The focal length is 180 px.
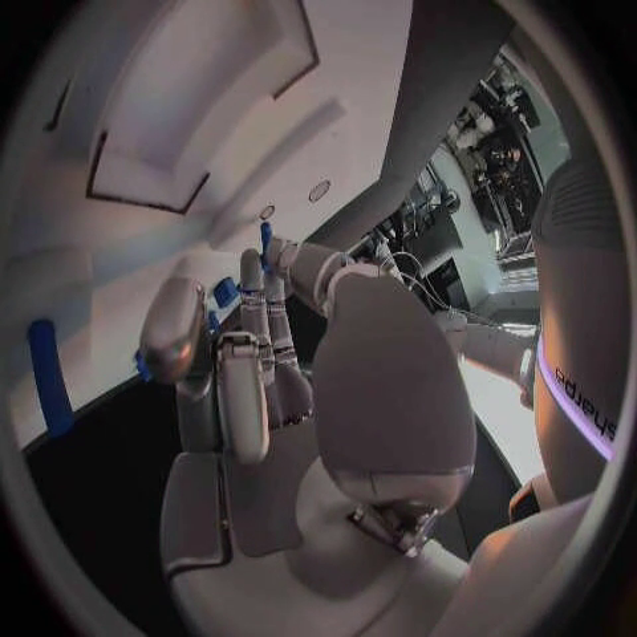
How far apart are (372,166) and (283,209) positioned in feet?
0.372

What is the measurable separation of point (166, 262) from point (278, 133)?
0.292 feet

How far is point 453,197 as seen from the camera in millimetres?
1054

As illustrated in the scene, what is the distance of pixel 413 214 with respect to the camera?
1234 mm

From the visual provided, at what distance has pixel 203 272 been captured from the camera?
130 mm

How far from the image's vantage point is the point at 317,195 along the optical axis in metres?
0.146

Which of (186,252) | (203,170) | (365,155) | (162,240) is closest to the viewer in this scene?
(203,170)

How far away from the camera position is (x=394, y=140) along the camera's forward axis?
13.9cm

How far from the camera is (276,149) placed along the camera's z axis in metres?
0.078

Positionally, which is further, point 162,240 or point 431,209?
point 431,209

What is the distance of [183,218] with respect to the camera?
7.4 cm

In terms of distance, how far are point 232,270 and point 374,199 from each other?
0.274 meters

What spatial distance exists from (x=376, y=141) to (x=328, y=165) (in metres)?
0.053

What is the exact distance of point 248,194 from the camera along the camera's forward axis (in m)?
0.092

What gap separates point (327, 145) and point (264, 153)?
0.046 metres

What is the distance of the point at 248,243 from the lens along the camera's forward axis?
0.141 meters

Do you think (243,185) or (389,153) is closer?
(243,185)

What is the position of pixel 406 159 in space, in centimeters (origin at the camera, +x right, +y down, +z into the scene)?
(13.8, -18.7, 20.3)

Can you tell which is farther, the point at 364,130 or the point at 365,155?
the point at 365,155

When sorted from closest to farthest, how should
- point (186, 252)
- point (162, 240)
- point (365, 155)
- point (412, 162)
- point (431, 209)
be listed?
point (162, 240) < point (186, 252) < point (365, 155) < point (412, 162) < point (431, 209)

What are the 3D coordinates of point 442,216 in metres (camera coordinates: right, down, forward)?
(1.088, -0.679, 1.176)

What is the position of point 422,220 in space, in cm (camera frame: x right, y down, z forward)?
(93.5, -66.2, 127.1)

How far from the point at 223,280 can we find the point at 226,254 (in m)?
0.032
